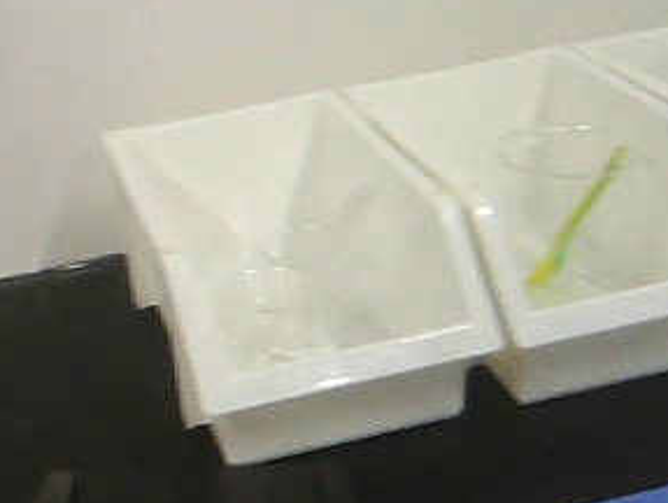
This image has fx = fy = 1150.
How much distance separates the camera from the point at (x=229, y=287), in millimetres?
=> Around 709 millimetres.
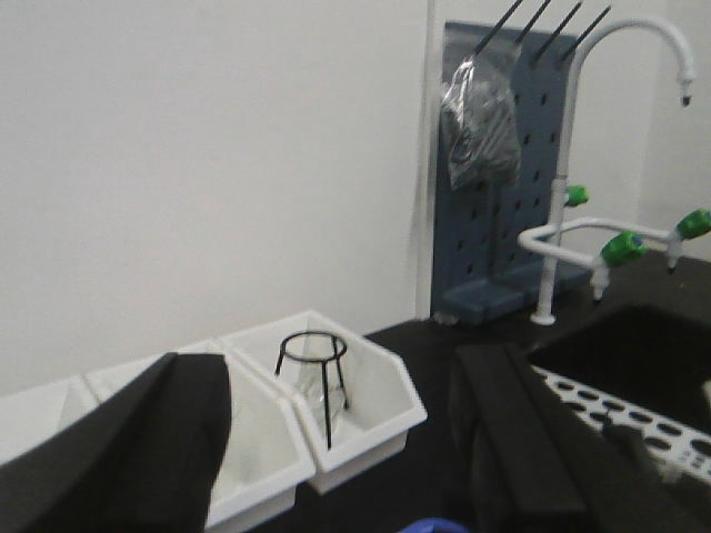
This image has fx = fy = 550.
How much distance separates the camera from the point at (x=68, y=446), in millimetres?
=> Around 82 millimetres.
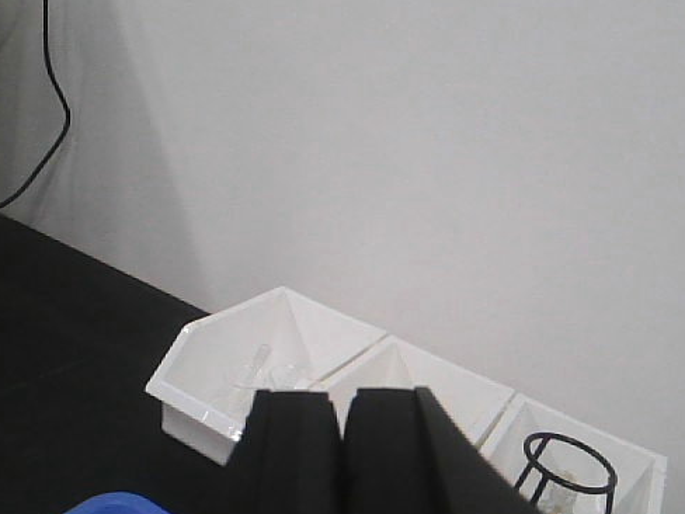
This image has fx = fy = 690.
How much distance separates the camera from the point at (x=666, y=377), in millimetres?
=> Around 742 millimetres.
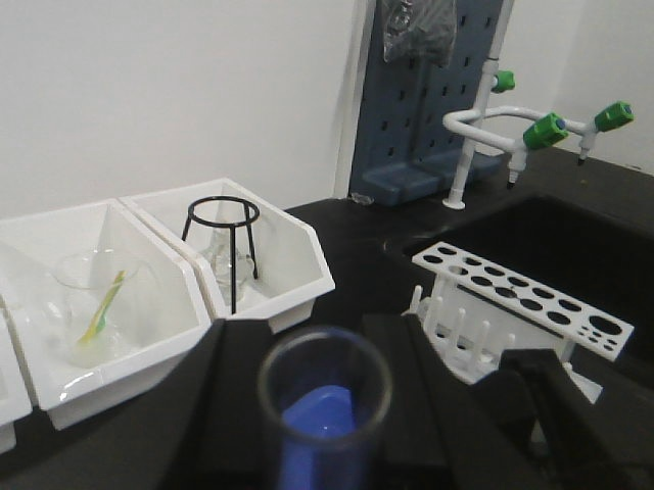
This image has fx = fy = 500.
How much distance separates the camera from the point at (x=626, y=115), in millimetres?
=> Around 830 millimetres.
